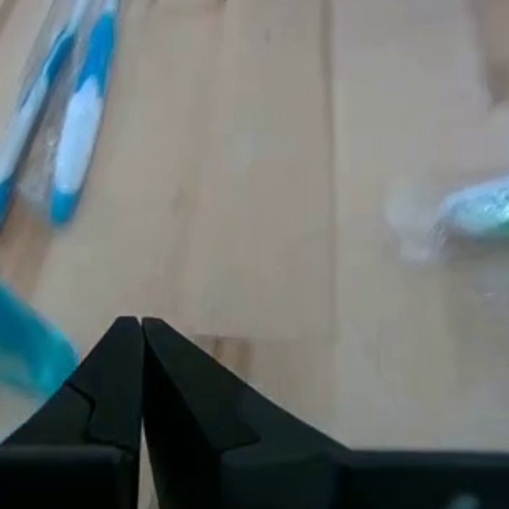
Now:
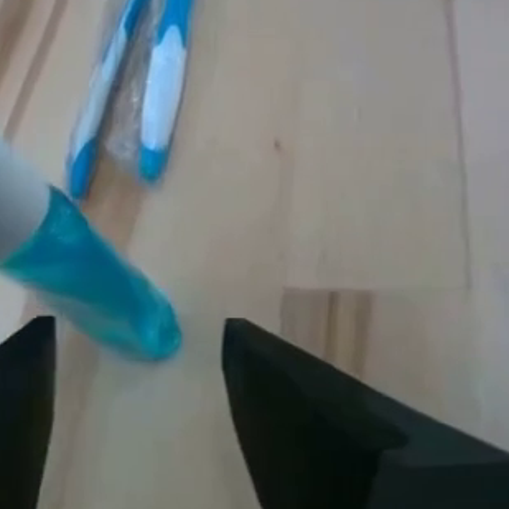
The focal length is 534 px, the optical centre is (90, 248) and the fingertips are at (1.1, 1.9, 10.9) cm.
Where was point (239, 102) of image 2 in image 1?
[147, 154]
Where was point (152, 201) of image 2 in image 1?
[60, 243]
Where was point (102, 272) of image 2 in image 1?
out of view
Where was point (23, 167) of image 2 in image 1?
out of view
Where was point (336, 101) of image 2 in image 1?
[231, 161]
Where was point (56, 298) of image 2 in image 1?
out of view
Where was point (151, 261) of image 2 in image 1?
[55, 302]
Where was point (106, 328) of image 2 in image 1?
[2, 369]
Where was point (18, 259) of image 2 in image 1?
out of view
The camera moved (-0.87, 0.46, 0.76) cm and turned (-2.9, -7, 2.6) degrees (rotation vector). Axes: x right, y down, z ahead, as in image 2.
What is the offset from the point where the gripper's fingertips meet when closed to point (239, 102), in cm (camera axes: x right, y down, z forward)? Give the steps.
In image 1: (147, 154)
Lens distortion: small
Corrected for the turn = (147, 154) rotated by (2.9, 7, -2.6) degrees = (210, 120)
Shift in x = 210 - 239 = -29 px
Pixels from centre = 210 - 90 = 120 px
Depth = (focal length · move right - pixels from centre · move ahead) / shift = (534 · (-0.87) - 120 · 0.76) / (-29) = (-464.58 - 91.2) / (-29) = -555.78 / (-29) = 19.2 cm
Right of the camera = (x - centre x) · depth / focal length = (239 - 90) · 19.2 / 534 = 5.4 cm
Down from the camera = (y - centre y) · depth / focal length = (102 - 248) · 19.2 / 534 = -5.2 cm
Offset = (right, down, depth) - fingertips = (5.4, -5.2, 19.2) - (1.1, 1.9, 10.9) = (4.3, -7.1, 8.3) cm
Between the fingers? no
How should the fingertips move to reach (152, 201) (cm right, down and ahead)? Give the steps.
In image 1: (60, 243)
Lens distortion: small
Corrected for the turn = (60, 243) rotated by (2.9, 7, -2.6) degrees = (125, 216)
Shift in x = 125 - 152 = -27 px
Pixels from centre = 125 - 90 = 35 px
Depth = (focal length · move right - pixels from centre · move ahead) / shift = (534 · (-0.87) - 35 · 0.76) / (-27) = (-464.58 - 26.6) / (-27) = -491.18 / (-27) = 18.2 cm
Right of the camera = (x - centre x) · depth / focal length = (152 - 90) · 18.2 / 534 = 2.1 cm
Down from the camera = (y - centre y) · depth / focal length = (201 - 248) · 18.2 / 534 = -1.6 cm
Offset = (right, down, depth) - fingertips = (2.1, -1.6, 18.2) - (1.1, 1.9, 10.9) = (1.0, -3.5, 7.3) cm
Between the fingers? no
